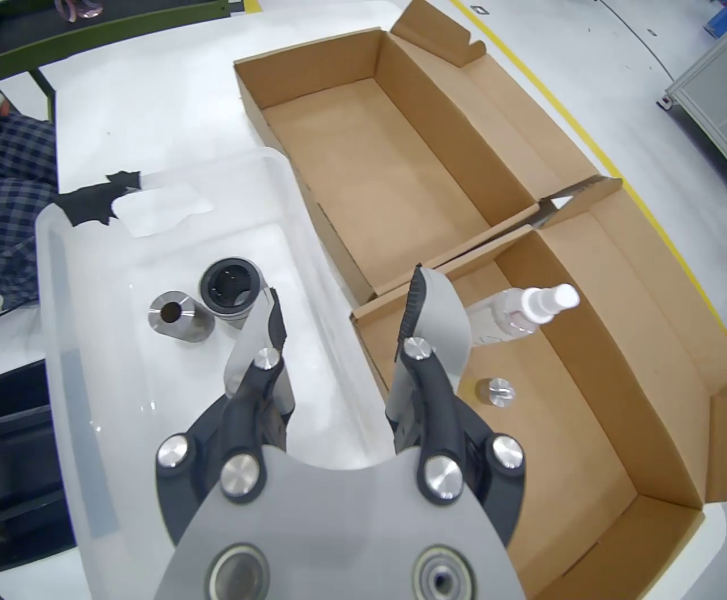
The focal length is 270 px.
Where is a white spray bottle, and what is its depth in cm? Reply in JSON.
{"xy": [513, 313], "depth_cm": 19.7}
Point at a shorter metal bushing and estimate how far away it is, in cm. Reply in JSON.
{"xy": [178, 315], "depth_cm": 23.7}
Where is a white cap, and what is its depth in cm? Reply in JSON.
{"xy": [541, 303], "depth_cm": 17.8}
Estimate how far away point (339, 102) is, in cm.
38.7
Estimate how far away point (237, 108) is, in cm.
36.9
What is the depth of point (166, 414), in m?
0.247
